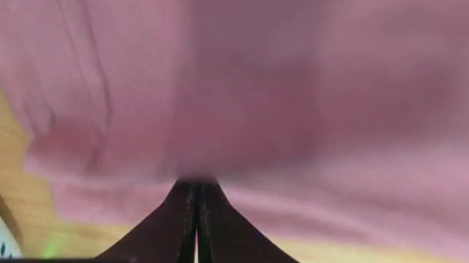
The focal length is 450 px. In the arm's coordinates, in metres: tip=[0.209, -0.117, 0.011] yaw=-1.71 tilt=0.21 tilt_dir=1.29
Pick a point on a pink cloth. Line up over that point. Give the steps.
Pink cloth: pixel (312, 21)
Where the gripper would land: (202, 157)
Gap right in the picture: about 0.026 m
Gap up in the picture: about 0.059 m
Picture right, in the arm's axes = (cos(yaw), sin(yaw)) = (cos(-1.71), sin(-1.71)) = (-0.139, -0.990)
Picture up, in the arm's axes = (-sin(yaw), cos(yaw)) = (0.990, -0.139)
Move = gap right * picture right + gap up * picture up = 0.026 * (-0.139, -0.990) + 0.059 * (0.990, -0.139) = (0.055, -0.034) m
Goal = tip + move = (0.209, -0.117) + (0.055, -0.034) = (0.264, -0.151) m
Distance to move = sqrt(0.055^2 + (-0.034)^2) = 0.065 m
Lined up before the move (within 0.02 m)? 0.065 >= 0.02, so no
